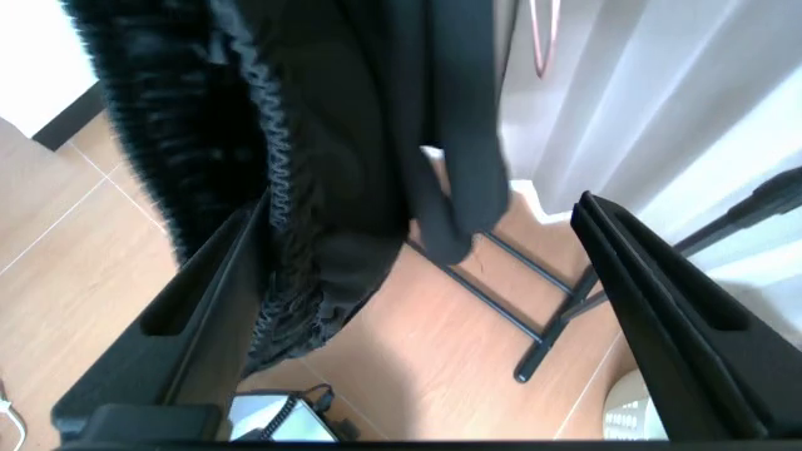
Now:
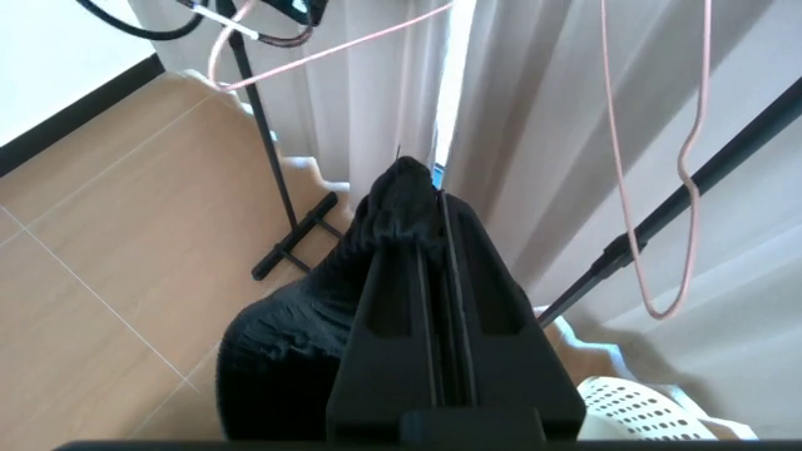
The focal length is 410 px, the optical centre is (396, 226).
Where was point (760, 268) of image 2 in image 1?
out of view
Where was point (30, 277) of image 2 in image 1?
[115, 223]
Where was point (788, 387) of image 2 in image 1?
out of view
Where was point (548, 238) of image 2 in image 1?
[645, 175]
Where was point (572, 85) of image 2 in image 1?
out of view
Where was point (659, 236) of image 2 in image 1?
out of view
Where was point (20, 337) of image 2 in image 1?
[114, 278]
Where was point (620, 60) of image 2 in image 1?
out of view
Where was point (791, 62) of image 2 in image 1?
out of view
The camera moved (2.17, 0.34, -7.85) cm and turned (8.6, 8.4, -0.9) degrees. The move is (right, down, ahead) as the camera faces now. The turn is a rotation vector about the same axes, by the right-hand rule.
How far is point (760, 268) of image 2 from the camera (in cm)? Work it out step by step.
Same point in image 1: out of view, so can't triangulate
Depth by eye: about 71.3 cm
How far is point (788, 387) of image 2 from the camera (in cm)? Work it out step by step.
Same point in image 1: out of view, so can't triangulate
Depth by eye: about 87.1 cm
